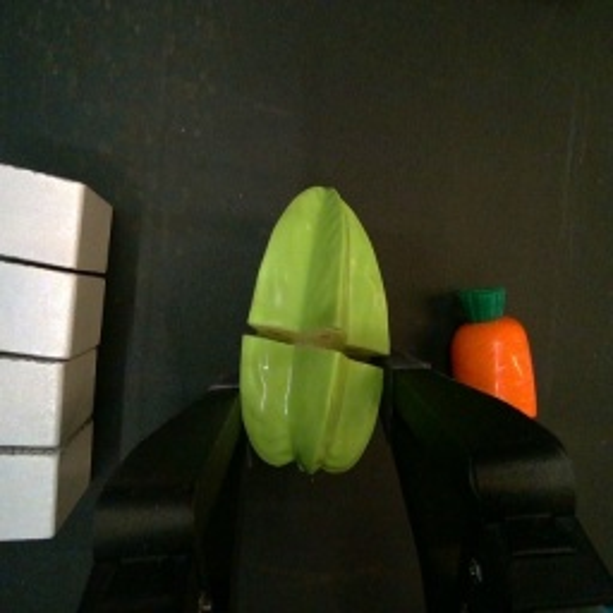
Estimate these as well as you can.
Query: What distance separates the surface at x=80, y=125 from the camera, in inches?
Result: It's roughly 5.7 in from the lens.
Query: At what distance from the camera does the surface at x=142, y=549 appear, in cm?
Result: Its depth is about 6.9 cm.
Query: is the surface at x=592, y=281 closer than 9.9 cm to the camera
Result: Nope.
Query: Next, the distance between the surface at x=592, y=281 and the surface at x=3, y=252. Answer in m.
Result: About 0.260 m apart.
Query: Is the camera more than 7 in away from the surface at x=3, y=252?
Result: Nope.
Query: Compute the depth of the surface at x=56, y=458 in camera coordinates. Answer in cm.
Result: I'd say 11.3 cm.
